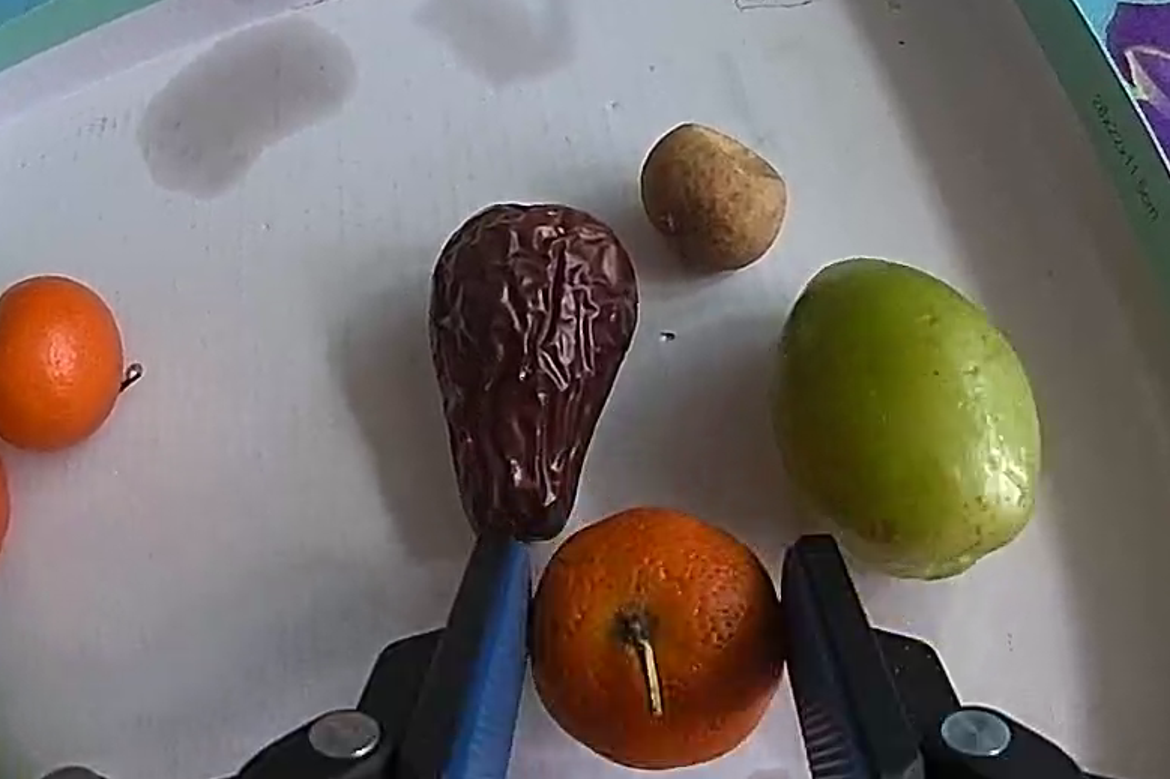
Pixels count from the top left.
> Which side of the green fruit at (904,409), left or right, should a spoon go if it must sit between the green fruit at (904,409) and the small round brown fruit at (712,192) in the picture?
left
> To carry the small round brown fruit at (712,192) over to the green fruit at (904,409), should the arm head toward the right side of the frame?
yes
